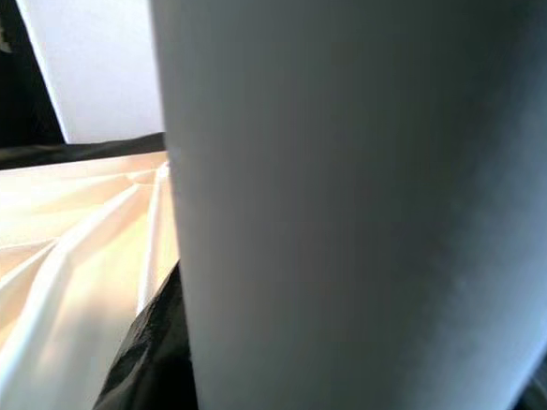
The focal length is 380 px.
### Check whether the distance from the camera to the spot at pixel (544,255) exceeds 3 centimeters. Yes or no?
Yes

### Checking: how far is the spot at pixel (437,363) from my camera right now, in centimetres?
About 6.1 centimeters

### I'm checking: the spot at pixel (531,99) further than 2.6 centimeters from the camera? Yes or no?
Yes

### Depth of the spot at pixel (465,324) from the viewer, in centimetres?
About 5.8 centimeters

